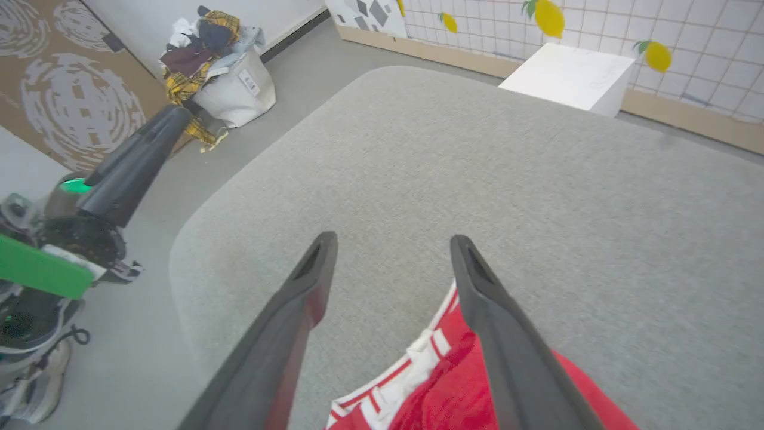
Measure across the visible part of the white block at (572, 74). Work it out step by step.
Physical size ≈ 23.3 cm
Edge pixels: (525, 62), (625, 88)
Apparent size = √((625 - 525)² + (88 - 62)²) = 103 px
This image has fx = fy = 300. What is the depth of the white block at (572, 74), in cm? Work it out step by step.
Depth = focal length × physical size / apparent size = 300 × 23.3 / 103 = 67.9 cm
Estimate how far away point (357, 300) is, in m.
0.265
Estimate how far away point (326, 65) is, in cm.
148.5
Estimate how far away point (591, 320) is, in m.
0.197
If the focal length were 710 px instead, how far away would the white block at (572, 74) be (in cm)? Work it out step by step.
Depth = focal length × physical size / apparent size = 710 × 23.3 / 103 = 160.6 cm
